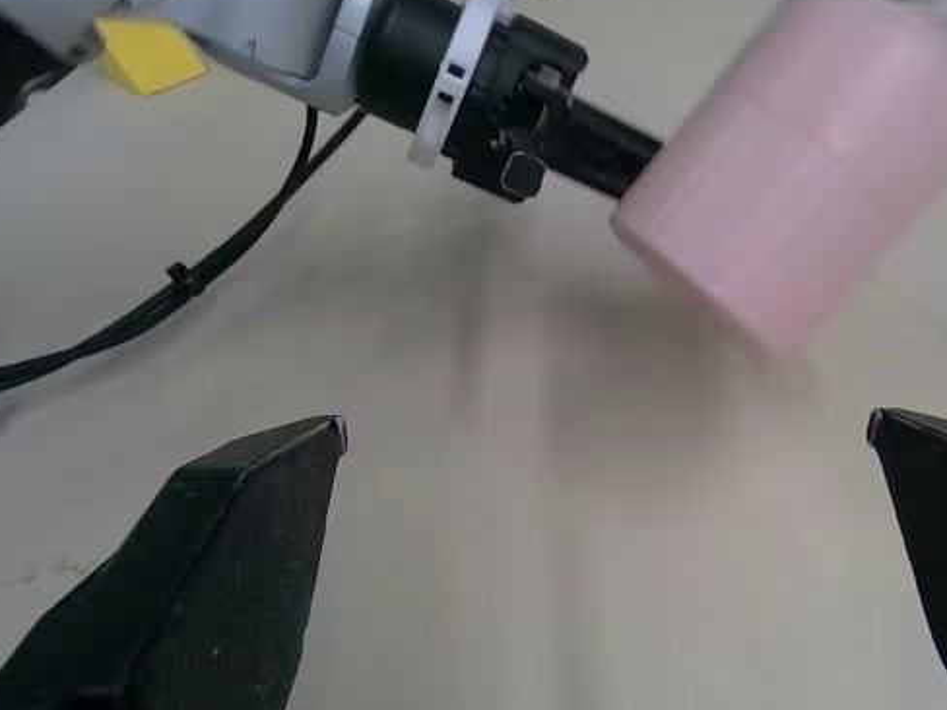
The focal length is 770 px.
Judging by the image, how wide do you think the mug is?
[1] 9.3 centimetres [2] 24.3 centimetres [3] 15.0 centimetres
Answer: [1] 9.3 centimetres
